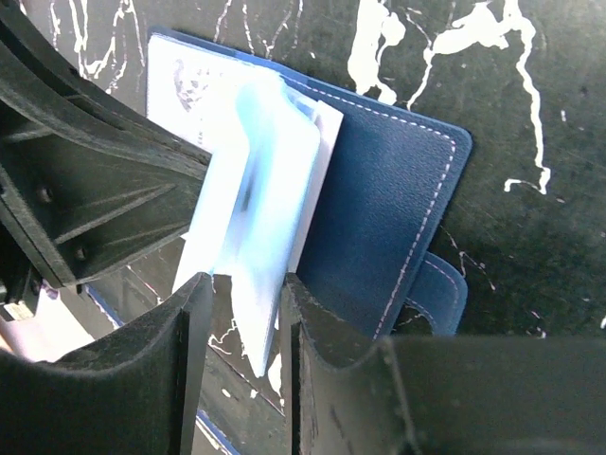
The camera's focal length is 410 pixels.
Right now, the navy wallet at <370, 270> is 48 millimetres from the gripper tips.
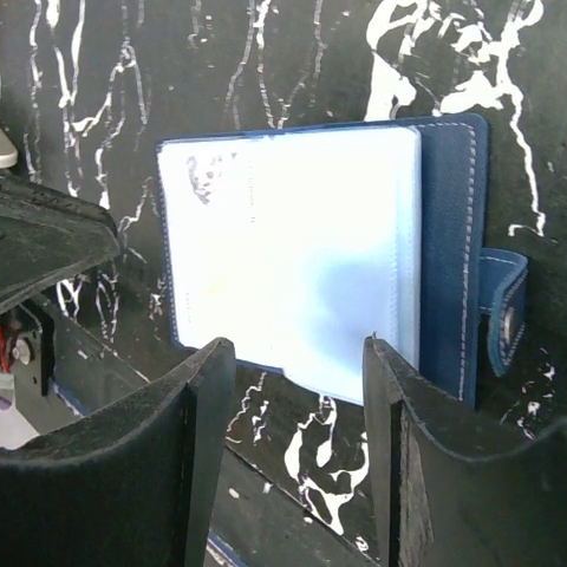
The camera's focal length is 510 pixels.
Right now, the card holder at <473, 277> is 61 millimetres from the gripper tips.
